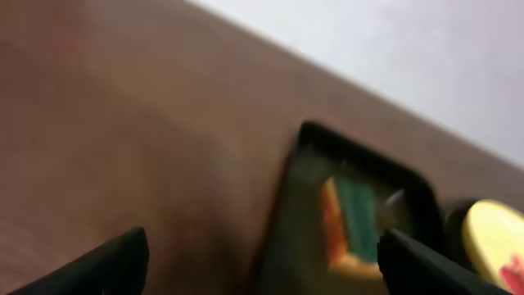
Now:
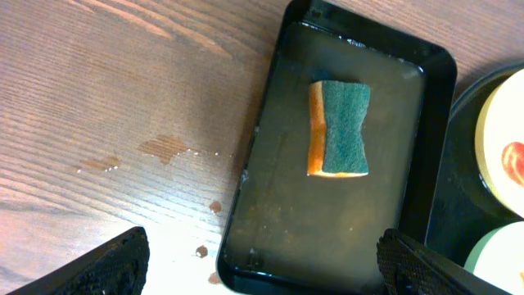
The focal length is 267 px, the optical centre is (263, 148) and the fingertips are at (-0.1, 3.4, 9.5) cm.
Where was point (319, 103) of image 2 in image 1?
[332, 196]
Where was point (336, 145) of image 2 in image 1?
[356, 230]
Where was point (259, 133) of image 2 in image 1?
[276, 232]
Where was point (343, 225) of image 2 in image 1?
out of view
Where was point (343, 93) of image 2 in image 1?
[352, 189]
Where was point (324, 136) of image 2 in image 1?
[342, 223]
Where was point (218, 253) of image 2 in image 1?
out of view
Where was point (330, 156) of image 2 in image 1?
[353, 239]
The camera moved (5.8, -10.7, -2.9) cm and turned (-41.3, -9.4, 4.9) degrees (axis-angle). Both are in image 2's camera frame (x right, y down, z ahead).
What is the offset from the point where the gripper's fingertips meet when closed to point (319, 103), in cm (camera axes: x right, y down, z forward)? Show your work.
In image 1: (332, 196)
Lens distortion: small
Without the rotation = (332, 196) rotated by (41.3, 9.4, -4.9) degrees = (394, -28)
Shift in y = -28 − 103 = -131 px
Pixels from centre = -28 − 148 = -176 px
Depth = (focal length × move down − pixels from centre × move ahead) ÷ shift = (267 × (-10.7) − (-176) × (-2.9)) ÷ (-131) = (-2856.9 − 510.4) ÷ (-131) = -3367.3 ÷ (-131) = 25.7 cm
Right of the camera = (x − centre x) × depth ÷ focal length = (319 − 263) × 25.7 ÷ 267 = 5.4 cm
Down from the camera = (y − centre y) × depth ÷ focal length = (103 − 148) × 25.7 ÷ 267 = -4.3 cm
Offset = (right, down, depth) − fingertips = (5.4, -4.3, 25.7) − (-0.1, 3.4, 9.5) = (5.5, -7.7, 16.2) cm
Between the fingers? no
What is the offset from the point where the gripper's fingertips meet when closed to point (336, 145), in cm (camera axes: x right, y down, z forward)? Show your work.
In image 1: (356, 230)
Lens distortion: small
Without the rotation = (356, 230) rotated by (41.3, 9.4, -4.9) degrees = (416, 14)
Shift in y = 14 − 145 = -131 px
Pixels from centre = 14 − 148 = -134 px
Depth = (focal length × move down − pixels from centre × move ahead) ÷ shift = (267 × (-10.7) − (-134) × (-2.9)) ÷ (-131) = (-2856.9 − 388.6) ÷ (-131) = -3245.5 ÷ (-131) = 24.8 cm
Right of the camera = (x − centre x) × depth ÷ focal length = (336 − 263) × 24.8 ÷ 267 = 6.8 cm
Down from the camera = (y − centre y) × depth ÷ focal length = (145 − 148) × 24.8 ÷ 267 = -0.3 cm
Offset = (right, down, depth) − fingertips = (6.8, -0.3, 24.8) − (-0.1, 3.4, 9.5) = (6.9, -3.7, 15.3) cm
Between the fingers? no
